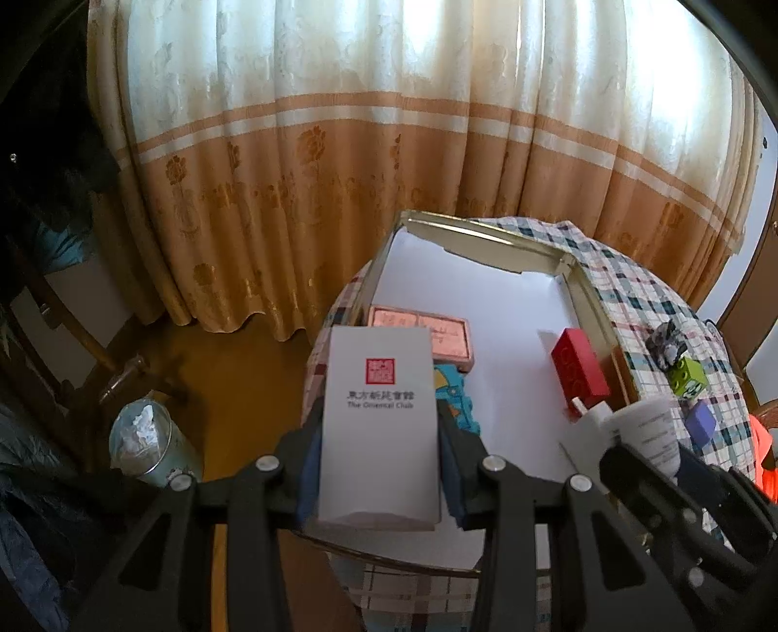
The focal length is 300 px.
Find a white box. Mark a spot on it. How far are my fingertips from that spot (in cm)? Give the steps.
Where the fingertips would meet: at (380, 410), depth ≈ 13.1 cm
White box: at (379, 440), depth ≈ 9.5 cm
Ahead = object depth - fingertip depth = 9.5 - 13.1 = -3.6 cm
Right of the fingertips ≈ 0.0 cm
Down from the fingertips ≈ 0.1 cm
Straight-line distance = √(ahead² + right² + down²) = √((-3.6)² + 0.0² + 0.1²) = 3.6 cm
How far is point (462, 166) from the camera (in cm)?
51.1
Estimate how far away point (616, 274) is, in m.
0.33
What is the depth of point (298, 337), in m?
1.00
